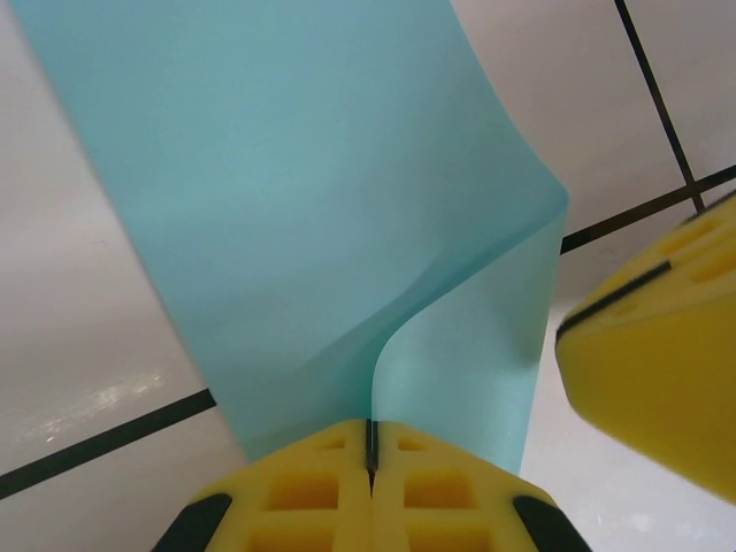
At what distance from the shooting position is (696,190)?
14.0cm

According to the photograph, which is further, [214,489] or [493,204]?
[493,204]

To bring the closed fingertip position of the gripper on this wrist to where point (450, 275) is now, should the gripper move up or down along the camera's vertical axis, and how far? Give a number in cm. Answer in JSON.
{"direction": "up", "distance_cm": 3.5}

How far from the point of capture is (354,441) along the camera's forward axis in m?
0.081

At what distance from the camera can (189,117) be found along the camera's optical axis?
98 millimetres

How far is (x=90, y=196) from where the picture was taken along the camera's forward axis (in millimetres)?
90

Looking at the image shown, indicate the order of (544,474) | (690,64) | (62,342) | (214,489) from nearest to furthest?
(214,489) < (62,342) < (544,474) < (690,64)

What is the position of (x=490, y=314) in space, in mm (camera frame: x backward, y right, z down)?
(-112, 31, 9)

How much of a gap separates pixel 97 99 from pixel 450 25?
8.8 centimetres

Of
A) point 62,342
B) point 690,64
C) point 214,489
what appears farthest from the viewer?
point 690,64

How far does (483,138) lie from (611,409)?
2.93 inches

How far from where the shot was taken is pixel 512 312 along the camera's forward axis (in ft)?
0.373

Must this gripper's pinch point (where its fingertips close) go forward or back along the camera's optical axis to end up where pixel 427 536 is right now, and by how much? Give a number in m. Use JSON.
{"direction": "back", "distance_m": 0.036}

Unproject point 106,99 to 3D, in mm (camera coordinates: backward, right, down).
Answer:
(-93, -54, -37)

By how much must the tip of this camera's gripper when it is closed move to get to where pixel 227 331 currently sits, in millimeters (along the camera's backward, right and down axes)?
(-1, -30, -23)

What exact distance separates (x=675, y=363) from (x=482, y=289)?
2.12 inches

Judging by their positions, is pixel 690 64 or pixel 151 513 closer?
pixel 151 513

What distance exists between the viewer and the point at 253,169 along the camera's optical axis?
100 millimetres

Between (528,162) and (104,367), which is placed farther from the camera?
(528,162)

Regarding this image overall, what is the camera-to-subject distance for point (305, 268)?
3.99 inches

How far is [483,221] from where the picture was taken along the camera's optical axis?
0.116m

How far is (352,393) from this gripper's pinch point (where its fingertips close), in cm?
1.2

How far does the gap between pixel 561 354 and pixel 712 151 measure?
0.113 m

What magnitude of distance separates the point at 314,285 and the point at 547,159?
7.4 centimetres

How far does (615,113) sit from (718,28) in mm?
59

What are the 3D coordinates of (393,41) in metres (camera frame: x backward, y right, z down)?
(-0.115, 0.007, -0.060)

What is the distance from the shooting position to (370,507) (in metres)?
0.061
